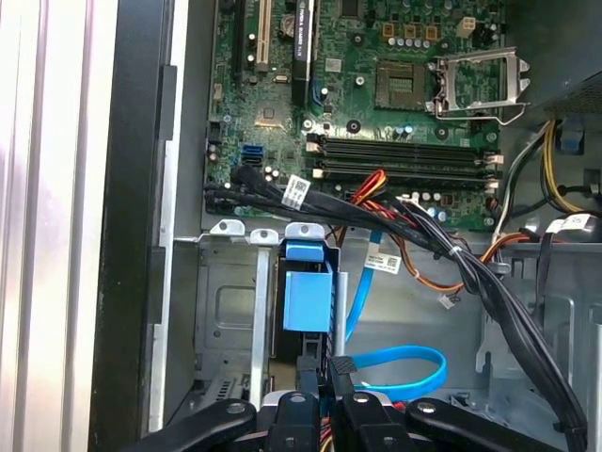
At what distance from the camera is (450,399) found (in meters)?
0.315

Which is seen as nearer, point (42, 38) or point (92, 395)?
point (92, 395)

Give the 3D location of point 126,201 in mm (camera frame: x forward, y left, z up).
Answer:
(148, 68, 11)

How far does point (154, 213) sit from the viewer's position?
153 millimetres

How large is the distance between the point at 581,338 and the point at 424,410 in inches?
6.72

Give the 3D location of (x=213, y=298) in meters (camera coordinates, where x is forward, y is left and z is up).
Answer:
(0.316, 0.072, -0.057)

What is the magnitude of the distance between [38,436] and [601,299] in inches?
16.77

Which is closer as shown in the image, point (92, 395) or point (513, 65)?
point (92, 395)

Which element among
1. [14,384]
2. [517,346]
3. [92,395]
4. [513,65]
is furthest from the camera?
[14,384]

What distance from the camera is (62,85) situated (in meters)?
0.321

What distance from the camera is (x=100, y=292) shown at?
0.146 metres

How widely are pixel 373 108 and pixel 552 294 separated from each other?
0.623ft

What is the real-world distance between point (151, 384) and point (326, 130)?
0.230m

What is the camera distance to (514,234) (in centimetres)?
28.6

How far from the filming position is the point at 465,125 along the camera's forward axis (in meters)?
0.314

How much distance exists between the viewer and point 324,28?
314mm

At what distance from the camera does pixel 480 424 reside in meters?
0.100

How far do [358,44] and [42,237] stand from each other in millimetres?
315

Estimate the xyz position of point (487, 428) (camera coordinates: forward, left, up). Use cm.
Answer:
(9.8, -5.0, -5.3)

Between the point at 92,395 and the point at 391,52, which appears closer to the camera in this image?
the point at 92,395

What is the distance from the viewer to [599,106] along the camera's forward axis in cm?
27.5

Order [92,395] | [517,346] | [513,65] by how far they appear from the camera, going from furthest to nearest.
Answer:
[513,65] > [517,346] > [92,395]

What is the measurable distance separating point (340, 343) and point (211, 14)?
0.275m
